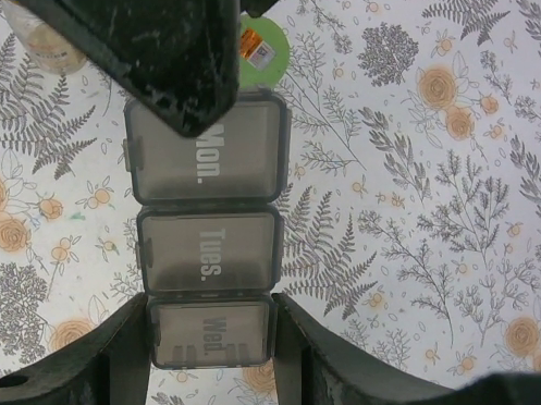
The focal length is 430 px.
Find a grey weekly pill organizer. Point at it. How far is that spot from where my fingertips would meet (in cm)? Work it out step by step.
Where the fingertips would meet: pixel (209, 305), depth ≈ 14.9 cm
Grey weekly pill organizer: pixel (235, 163), depth ≈ 10.6 cm
Forward = object depth - fingertip depth = 10.6 - 14.9 = -4.3 cm
Right of the fingertips ≈ 0.7 cm
Down from the fingertips ≈ -4.1 cm
Straight-line distance = √(forward² + right² + down²) = √((-4.3)² + 0.7² + (-4.1)²) = 6.0 cm
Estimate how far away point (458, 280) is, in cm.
41.5
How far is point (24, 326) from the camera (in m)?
0.360
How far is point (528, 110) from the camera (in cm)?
42.2
